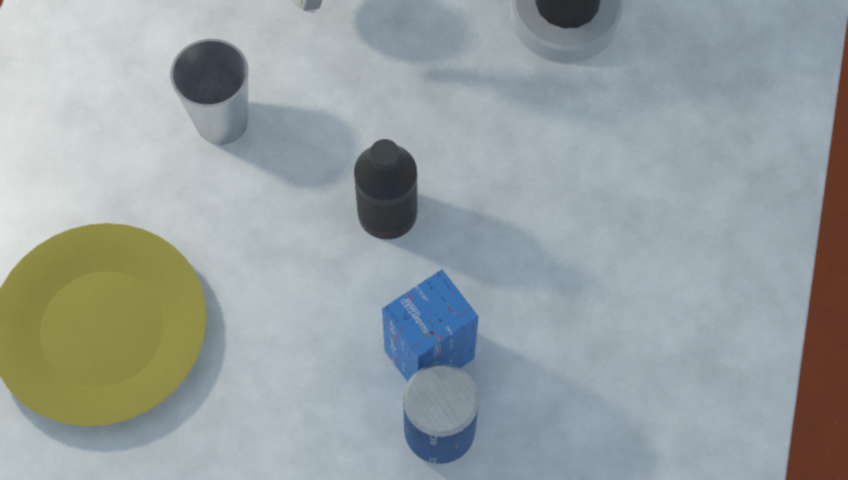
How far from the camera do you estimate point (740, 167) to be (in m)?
1.693

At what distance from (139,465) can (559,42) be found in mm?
658

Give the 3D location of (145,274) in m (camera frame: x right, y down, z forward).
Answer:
(-0.301, 0.037, 1.631)

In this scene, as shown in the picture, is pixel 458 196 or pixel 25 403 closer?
pixel 25 403

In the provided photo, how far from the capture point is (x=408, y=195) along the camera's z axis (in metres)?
1.576

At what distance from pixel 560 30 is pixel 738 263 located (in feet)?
1.091

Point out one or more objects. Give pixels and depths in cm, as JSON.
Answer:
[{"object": "bottle", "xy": [386, 190], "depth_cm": 155.6}, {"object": "can", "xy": [440, 413], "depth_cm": 146.3}]

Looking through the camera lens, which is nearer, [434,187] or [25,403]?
[25,403]

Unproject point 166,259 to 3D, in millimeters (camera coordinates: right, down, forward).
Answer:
(-277, 21, 1627)

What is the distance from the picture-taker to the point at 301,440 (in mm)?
1565

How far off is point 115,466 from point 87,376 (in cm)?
10.3

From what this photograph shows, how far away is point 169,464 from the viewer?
1.555 metres

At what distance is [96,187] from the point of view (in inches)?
66.15

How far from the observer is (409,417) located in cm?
146.5

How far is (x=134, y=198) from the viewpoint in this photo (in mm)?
1675

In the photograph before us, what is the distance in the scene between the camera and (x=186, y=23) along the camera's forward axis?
176.5cm

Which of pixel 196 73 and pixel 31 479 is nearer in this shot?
pixel 31 479

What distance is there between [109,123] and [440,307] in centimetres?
47.8
